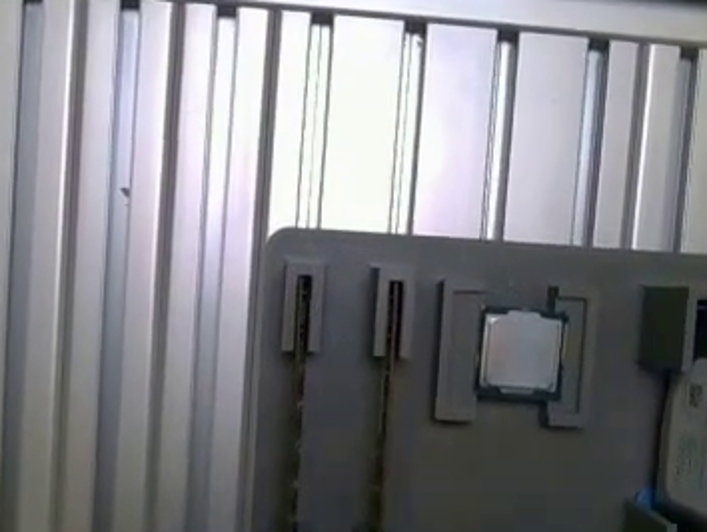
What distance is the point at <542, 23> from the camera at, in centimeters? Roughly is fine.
about 35 cm

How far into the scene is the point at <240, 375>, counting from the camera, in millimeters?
about 330 mm

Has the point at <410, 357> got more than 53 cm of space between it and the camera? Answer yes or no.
no

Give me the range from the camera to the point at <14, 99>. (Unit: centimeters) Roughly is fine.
about 33 cm

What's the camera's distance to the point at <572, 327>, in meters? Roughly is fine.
about 0.32 m

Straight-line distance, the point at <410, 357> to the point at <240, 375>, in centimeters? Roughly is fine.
about 7 cm

